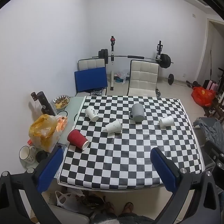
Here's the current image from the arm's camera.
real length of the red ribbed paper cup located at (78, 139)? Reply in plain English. Measured along its longest side, the red ribbed paper cup located at (78, 139) is about 13.0 cm.
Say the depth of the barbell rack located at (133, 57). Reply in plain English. The depth of the barbell rack located at (133, 57) is 184.6 cm.
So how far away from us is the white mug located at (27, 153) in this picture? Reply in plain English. In this image, the depth of the white mug located at (27, 153) is roughly 49.9 cm.
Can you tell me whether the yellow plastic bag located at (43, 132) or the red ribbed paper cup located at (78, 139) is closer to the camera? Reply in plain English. Comparing how far the yellow plastic bag located at (43, 132) and the red ribbed paper cup located at (78, 139) are from the camera, the nearer is the yellow plastic bag.
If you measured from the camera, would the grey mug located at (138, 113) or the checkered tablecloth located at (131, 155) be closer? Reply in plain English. Of the grey mug located at (138, 113) and the checkered tablecloth located at (131, 155), the lower depth value goes to the checkered tablecloth.
